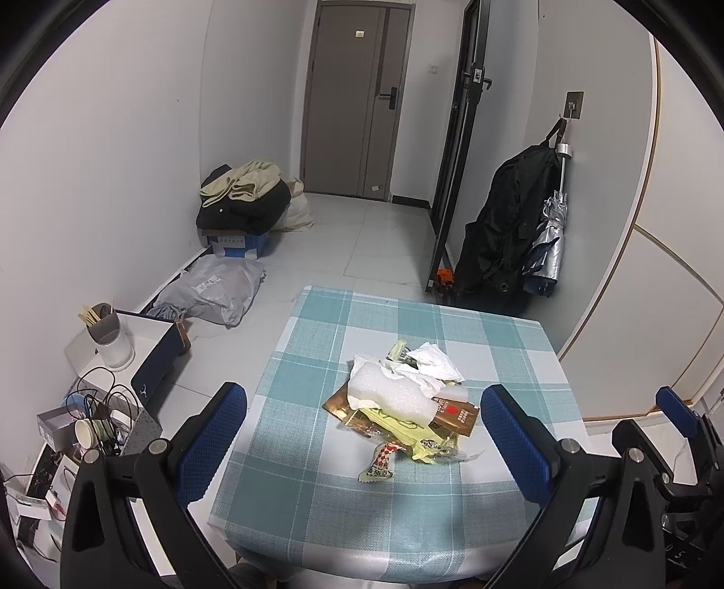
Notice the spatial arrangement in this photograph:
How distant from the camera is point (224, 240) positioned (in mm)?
1242

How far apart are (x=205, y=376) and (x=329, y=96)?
7.583ft

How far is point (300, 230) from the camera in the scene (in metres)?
1.654

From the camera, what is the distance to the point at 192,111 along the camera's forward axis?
2.630 feet

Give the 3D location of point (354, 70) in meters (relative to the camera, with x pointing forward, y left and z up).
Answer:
(1.696, 0.056, 1.988)

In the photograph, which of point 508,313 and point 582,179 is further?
point 508,313

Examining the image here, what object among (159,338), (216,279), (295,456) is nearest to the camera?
(295,456)

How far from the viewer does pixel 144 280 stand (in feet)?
2.694

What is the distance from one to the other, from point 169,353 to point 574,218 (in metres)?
1.007

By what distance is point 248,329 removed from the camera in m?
0.938

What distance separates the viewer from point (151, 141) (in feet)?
2.158

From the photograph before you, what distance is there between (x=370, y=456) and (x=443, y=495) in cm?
8.3

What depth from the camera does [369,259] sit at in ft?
4.753

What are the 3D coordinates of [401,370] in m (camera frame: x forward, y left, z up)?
(0.291, -0.043, -0.066)

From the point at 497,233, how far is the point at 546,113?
408 millimetres

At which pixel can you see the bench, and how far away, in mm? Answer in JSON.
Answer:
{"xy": [317, 499], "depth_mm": 206}

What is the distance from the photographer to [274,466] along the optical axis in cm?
22.3
